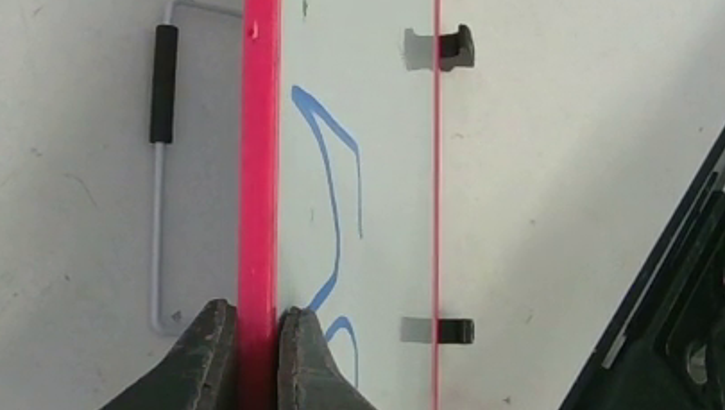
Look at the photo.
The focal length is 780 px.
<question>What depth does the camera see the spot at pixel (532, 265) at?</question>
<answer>approximately 18.8 in</answer>
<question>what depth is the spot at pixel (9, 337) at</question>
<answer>approximately 11.6 in</answer>
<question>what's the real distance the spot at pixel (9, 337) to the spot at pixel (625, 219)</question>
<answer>approximately 15.7 in</answer>
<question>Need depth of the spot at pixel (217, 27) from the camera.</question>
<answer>approximately 14.2 in</answer>
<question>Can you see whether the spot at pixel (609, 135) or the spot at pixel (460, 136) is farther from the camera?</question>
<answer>the spot at pixel (609, 135)</answer>
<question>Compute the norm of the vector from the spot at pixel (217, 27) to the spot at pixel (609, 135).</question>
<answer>approximately 11.3 in</answer>
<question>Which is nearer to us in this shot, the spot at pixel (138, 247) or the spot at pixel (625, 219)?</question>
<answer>the spot at pixel (138, 247)</answer>
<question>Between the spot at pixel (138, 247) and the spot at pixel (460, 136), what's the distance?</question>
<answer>approximately 7.9 in</answer>
